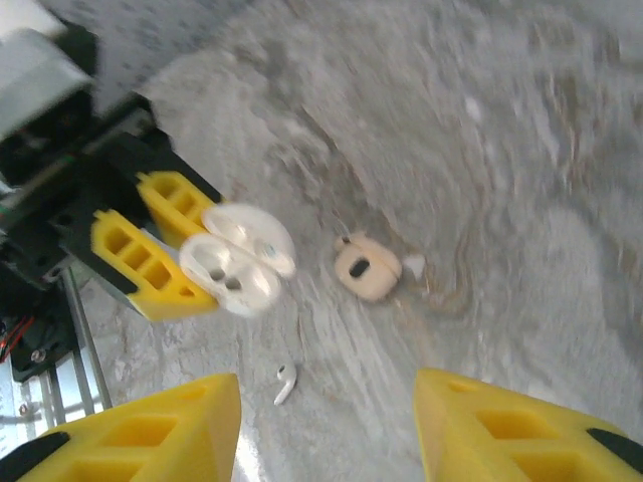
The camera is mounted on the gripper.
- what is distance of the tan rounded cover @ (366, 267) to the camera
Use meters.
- 0.318 m.
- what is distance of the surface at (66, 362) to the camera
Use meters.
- 0.401 m.
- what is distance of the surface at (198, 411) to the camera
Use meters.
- 0.071 m.
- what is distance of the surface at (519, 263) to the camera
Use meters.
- 0.306 m.
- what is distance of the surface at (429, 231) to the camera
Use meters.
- 0.343 m.
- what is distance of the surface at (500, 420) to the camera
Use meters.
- 0.071 m.
